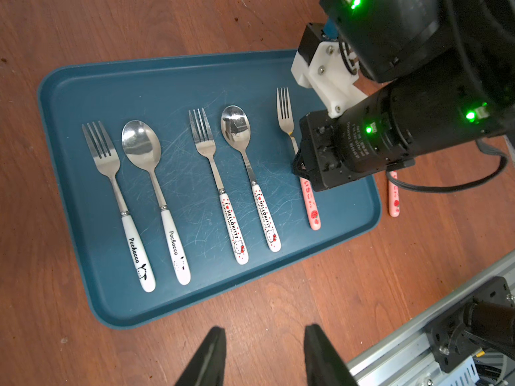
the tray at (66, 89) forward offset from the jaw tips along the gripper's axis = 206 mm
the matching pink spoon at (394, 202) forward offset from the jaw tips along the gripper's axis = 246 mm
jaw alignment to the tray at (66, 89) = Left 219 mm, then up 81 mm
the matching pink spoon at (394, 202) left or right of hand = Right
